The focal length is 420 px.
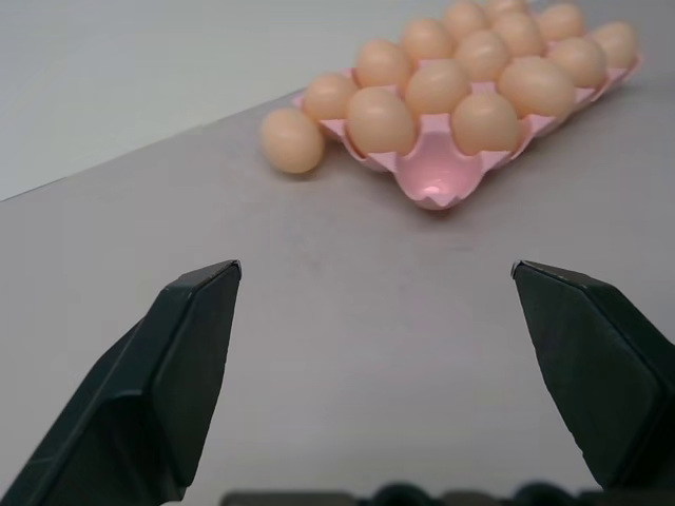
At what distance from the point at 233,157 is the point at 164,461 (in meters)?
0.238

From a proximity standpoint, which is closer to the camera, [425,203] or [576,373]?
[576,373]

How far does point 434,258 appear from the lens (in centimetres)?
21.4

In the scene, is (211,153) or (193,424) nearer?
(193,424)

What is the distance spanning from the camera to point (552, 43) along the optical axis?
30.1 centimetres

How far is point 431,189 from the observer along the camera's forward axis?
0.230 meters

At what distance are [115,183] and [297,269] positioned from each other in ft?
0.482

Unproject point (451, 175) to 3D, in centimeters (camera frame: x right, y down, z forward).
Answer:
(6.4, -4.4, 23.1)

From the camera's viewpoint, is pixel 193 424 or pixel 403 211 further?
pixel 403 211

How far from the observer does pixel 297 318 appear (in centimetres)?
19.7

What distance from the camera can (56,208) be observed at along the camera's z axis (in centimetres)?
26.0

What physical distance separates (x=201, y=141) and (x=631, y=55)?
0.995ft

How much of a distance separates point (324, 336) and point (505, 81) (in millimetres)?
192

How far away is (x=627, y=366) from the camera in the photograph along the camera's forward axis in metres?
0.064

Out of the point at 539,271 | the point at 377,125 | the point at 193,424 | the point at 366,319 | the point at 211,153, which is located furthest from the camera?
the point at 211,153

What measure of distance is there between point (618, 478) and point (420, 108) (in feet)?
0.728

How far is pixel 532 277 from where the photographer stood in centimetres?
9.6

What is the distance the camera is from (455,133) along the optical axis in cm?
23.7

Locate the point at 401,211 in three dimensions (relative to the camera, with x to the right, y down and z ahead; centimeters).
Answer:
(3.6, -2.5, 23.6)

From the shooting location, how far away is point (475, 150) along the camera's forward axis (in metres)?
0.233

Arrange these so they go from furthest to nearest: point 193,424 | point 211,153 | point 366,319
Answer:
point 211,153
point 366,319
point 193,424

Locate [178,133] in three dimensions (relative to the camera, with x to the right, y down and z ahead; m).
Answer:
(-0.115, -0.089, 0.300)
